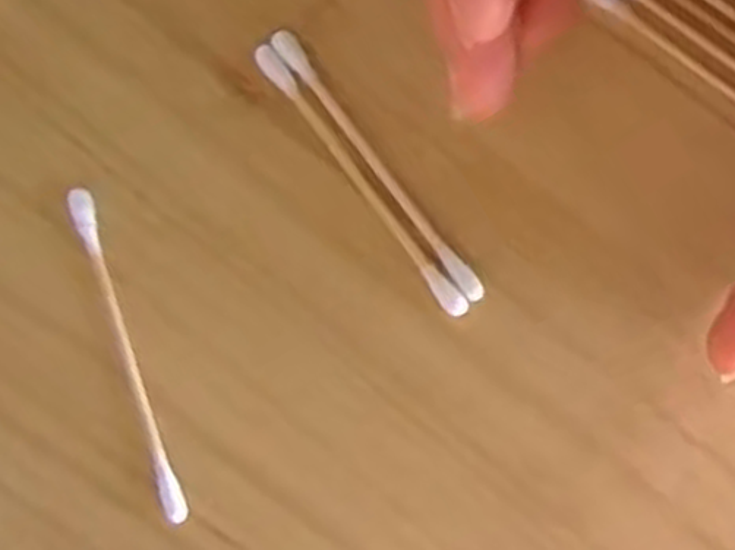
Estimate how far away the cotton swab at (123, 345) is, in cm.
22.8
